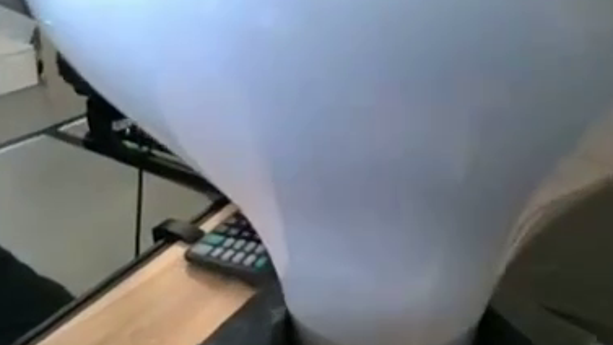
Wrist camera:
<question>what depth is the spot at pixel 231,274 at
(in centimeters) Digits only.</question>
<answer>55.8</answer>
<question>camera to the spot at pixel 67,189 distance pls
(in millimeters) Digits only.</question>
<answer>2348</answer>
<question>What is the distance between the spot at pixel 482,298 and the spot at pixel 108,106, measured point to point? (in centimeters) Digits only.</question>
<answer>82.6</answer>
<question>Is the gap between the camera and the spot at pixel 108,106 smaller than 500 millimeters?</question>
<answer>No</answer>
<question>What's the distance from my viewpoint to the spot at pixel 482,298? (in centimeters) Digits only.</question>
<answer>7.5</answer>
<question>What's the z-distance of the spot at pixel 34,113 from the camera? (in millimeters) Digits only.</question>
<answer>3166</answer>
